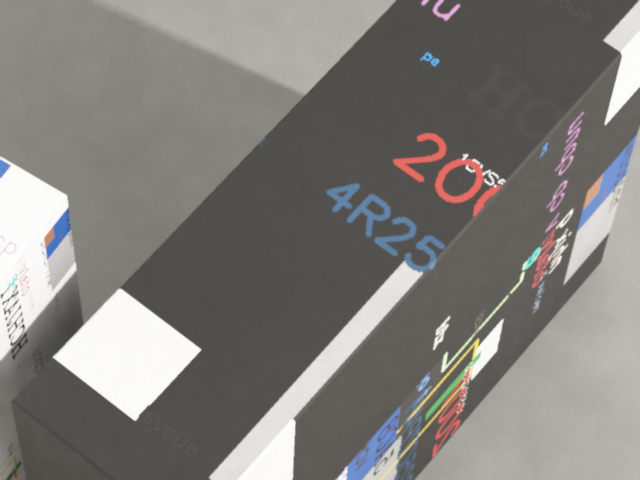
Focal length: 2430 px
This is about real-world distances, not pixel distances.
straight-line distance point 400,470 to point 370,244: 14.0 centimeters
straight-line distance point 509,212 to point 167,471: 13.0 centimeters
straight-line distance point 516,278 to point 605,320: 9.5 centimeters
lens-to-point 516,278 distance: 74.0 centimeters
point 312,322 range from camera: 63.7 centimeters
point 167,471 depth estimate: 61.6 centimeters
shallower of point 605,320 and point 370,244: point 370,244
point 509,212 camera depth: 68.1 centimeters
